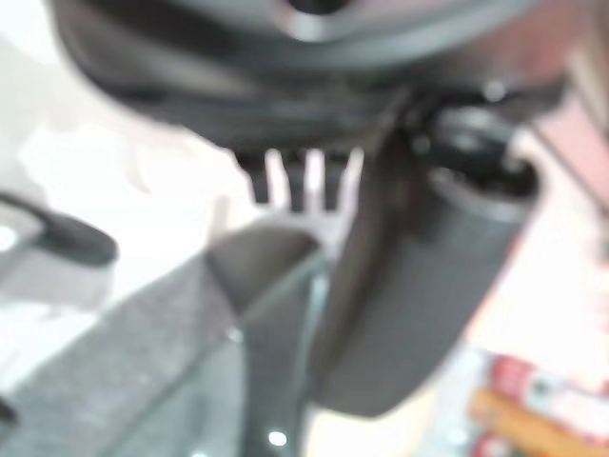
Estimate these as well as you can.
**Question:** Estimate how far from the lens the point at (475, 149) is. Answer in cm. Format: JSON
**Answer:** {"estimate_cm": 5.4}

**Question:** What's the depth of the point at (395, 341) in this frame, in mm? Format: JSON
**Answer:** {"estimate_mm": 80}

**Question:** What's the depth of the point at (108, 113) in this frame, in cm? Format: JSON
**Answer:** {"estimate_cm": 40.2}

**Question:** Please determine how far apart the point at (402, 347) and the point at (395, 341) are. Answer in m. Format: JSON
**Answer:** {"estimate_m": 0.003}

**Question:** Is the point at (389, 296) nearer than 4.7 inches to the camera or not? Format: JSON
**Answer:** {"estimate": true}

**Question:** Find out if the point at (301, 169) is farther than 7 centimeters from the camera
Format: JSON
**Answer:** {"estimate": true}

